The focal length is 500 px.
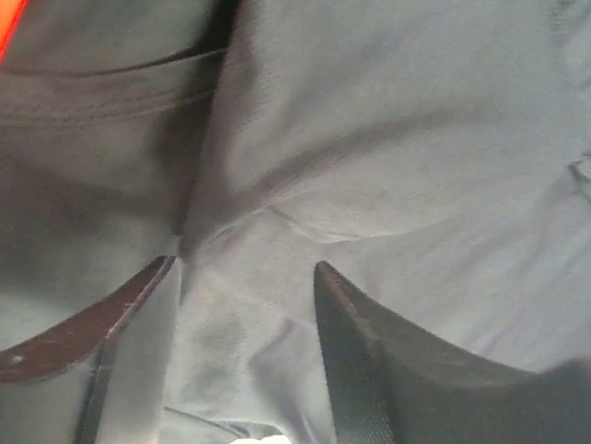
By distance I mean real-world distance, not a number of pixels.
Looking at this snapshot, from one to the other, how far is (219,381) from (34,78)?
0.169 metres

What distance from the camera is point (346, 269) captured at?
23.2 cm

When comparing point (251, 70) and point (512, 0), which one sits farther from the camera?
point (512, 0)

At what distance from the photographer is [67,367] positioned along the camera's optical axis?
0.067m

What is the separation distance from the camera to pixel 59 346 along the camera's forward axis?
3.07 inches

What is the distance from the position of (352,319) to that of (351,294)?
0.056 feet

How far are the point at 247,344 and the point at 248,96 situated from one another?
126 millimetres

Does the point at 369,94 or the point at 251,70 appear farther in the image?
the point at 369,94

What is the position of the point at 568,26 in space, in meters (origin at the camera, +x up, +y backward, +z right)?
(0.076, -0.200, 0.105)

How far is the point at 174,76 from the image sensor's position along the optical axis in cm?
14.0

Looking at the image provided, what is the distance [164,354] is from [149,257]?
56 millimetres

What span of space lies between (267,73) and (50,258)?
0.093 meters

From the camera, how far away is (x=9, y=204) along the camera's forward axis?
141 millimetres

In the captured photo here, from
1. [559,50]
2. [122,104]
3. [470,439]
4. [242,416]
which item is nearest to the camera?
[470,439]

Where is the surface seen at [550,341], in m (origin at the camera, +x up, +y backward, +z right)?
(-0.090, -0.397, 0.192)

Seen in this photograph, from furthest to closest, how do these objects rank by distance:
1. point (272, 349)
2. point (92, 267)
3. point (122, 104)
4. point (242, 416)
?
point (242, 416) → point (272, 349) → point (92, 267) → point (122, 104)

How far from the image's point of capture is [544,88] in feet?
0.702

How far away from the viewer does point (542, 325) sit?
36.9cm

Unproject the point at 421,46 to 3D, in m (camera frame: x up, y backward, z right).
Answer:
(0.061, -0.175, 0.043)

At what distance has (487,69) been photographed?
7.65 inches

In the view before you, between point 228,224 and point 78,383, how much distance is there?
0.106 m

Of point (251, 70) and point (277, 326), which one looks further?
point (277, 326)

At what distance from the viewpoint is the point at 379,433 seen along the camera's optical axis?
7.5 centimetres
